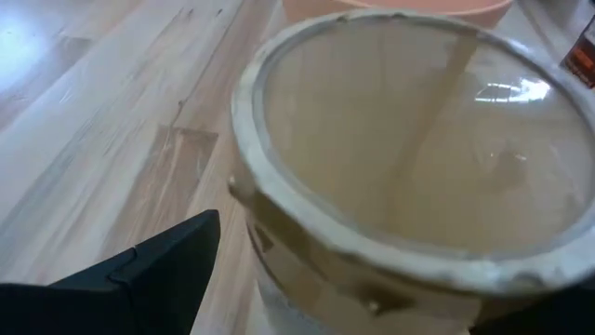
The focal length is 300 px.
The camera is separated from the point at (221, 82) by 23 cm.
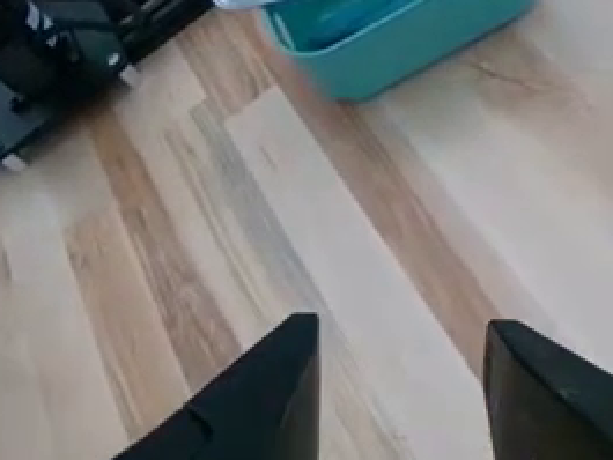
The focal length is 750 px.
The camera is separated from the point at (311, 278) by 41 cm.
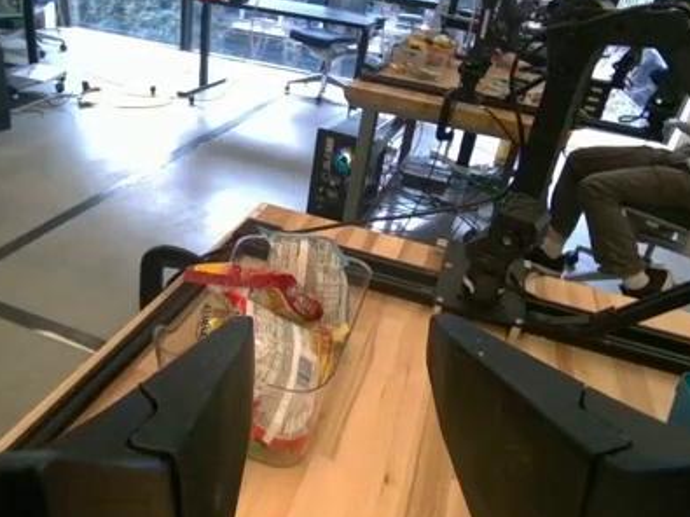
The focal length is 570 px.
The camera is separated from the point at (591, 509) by 6 cm.
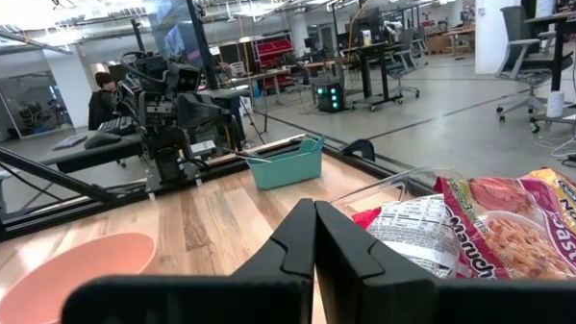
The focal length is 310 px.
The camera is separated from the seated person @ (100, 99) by 344 cm.
